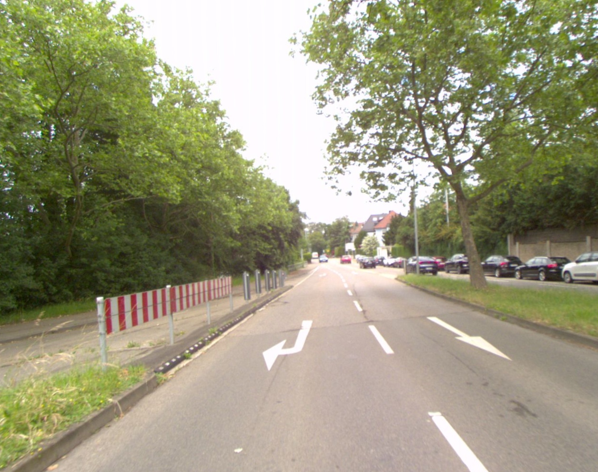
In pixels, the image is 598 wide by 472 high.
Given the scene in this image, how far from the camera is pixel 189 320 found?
13792 mm

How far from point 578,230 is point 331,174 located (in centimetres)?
1773

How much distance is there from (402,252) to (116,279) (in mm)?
51709

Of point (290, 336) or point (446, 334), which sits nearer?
point (446, 334)

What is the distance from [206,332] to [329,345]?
342 cm

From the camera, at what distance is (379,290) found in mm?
21559

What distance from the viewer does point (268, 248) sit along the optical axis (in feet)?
135

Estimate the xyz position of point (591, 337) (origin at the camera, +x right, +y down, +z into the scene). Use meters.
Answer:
(5.06, 1.75, 7.03)

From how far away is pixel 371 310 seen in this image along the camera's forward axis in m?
13.5

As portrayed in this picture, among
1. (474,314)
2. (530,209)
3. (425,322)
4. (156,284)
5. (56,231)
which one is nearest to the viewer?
(425,322)

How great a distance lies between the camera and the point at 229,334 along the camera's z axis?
406 inches

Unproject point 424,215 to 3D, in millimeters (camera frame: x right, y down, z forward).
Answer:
(15398, -2424, 51479)

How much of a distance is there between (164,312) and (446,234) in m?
41.1

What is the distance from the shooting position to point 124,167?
54.5 ft

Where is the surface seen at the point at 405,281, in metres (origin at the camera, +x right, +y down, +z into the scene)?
(6.64, 2.82, 25.98)

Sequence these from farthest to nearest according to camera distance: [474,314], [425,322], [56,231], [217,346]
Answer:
[56,231] > [474,314] > [425,322] > [217,346]

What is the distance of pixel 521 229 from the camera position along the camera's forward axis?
32.3m

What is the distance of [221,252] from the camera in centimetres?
3809

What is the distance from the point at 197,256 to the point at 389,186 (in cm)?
1890

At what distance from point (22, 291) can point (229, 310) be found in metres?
6.84

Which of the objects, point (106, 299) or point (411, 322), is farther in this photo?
point (106, 299)

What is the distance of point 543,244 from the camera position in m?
29.6

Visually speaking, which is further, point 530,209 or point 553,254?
point 530,209
